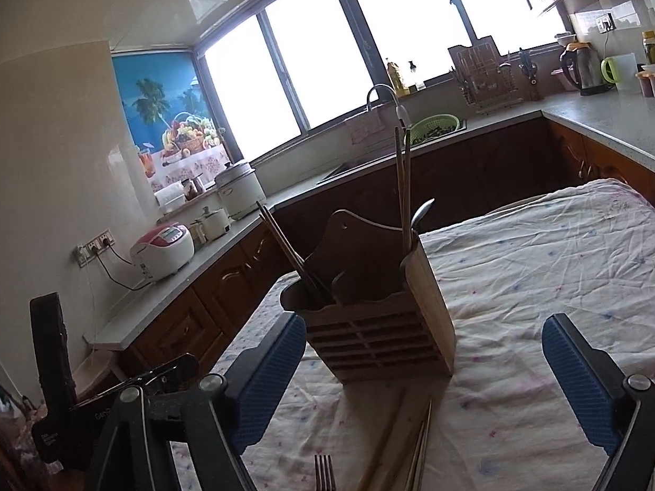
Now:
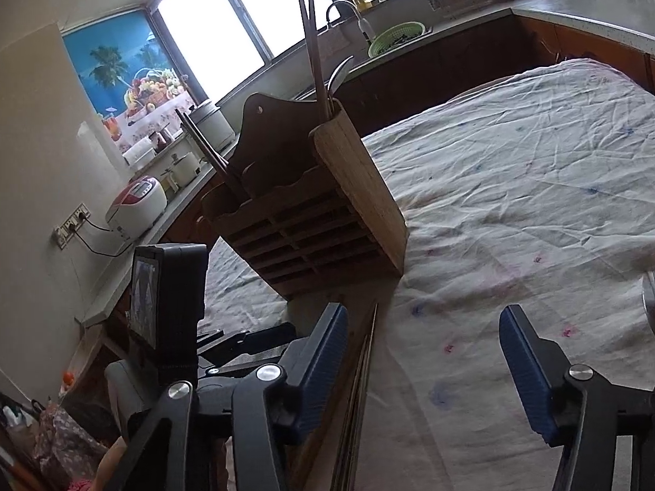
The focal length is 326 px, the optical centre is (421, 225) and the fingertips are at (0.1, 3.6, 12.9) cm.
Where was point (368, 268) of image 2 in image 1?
[424, 368]
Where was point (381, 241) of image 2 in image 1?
[442, 350]
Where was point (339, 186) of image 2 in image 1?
[419, 309]
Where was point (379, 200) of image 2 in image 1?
[440, 316]
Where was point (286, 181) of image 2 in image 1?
[370, 296]
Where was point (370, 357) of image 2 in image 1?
[427, 439]
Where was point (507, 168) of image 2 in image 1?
[540, 291]
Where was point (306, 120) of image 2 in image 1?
[387, 244]
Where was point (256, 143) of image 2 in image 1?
[338, 254]
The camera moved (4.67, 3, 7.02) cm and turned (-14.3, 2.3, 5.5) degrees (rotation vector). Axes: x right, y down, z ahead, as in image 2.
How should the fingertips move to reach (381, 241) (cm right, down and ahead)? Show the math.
In image 1: (442, 350)
Lens distortion: small
Corrected for the turn = (442, 350) rotated by (14.3, -2.3, -5.5) degrees = (435, 261)
Parallax in x = 435 - 381 = 54 px
Pixels from centre = 435 - 421 = 14 px
Depth = (focal length × move right - pixels from centre × move ahead) / parallax = (326 × 4.67 - 14 × 7.02) / 54 = (1522.42 - 98.28) / 54 = 1424.14 / 54 = 26.4 cm
Right of the camera = (x - centre x) × depth / focal length = (381 - 421) × 26.4 / 326 = -3.2 cm
Down from the camera = (y - centre y) × depth / focal length = (241 - 225) × 26.4 / 326 = 1.3 cm
From the fingertips = (right, down, depth) - fingertips = (-3.2, 1.3, 26.4) - (0.1, 3.6, 12.9) = (-3.3, -2.3, 13.5) cm
Is that point where the fingertips would close? no
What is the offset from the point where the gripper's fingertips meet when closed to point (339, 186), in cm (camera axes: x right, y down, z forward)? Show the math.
In image 1: (419, 309)
Lens distortion: small
Corrected for the turn = (419, 309) rotated by (14.3, -2.3, -5.5) degrees = (410, 226)
Parallax in x = 410 - 339 = 71 px
Pixels from centre = 410 - 421 = -11 px
Depth = (focal length × move right - pixels from centre × move ahead) / parallax = (326 × 4.67 - (-11) × 7.02) / 71 = (1522.42 - (-77.22)) / 71 = 1599.64 / 71 = 22.5 cm
Right of the camera = (x - centre x) × depth / focal length = (339 - 421) × 22.5 / 326 = -5.7 cm
Down from the camera = (y - centre y) × depth / focal length = (186 - 225) × 22.5 / 326 = -2.7 cm
From the fingertips = (right, down, depth) - fingertips = (-5.7, -2.7, 22.5) - (0.1, 3.6, 12.9) = (-5.8, -6.3, 9.6) cm
Is that point where the fingertips would close? no
